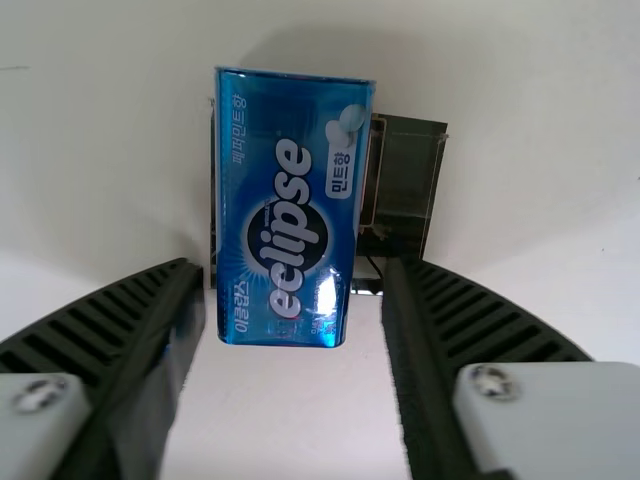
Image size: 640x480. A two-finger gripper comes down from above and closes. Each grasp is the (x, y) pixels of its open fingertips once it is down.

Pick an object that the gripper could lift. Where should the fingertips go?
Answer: [[182, 203], [387, 215]]

